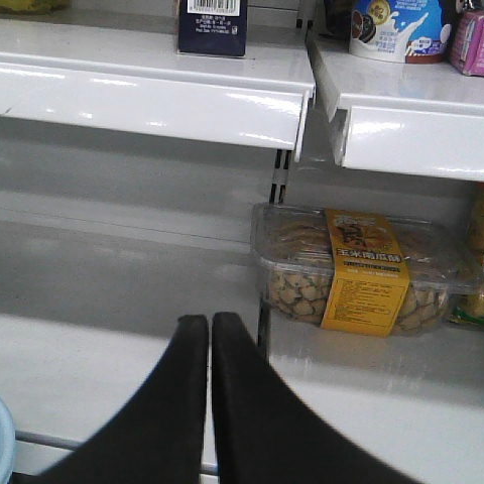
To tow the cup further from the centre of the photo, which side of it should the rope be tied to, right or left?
Right.

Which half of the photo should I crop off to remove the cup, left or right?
Right.

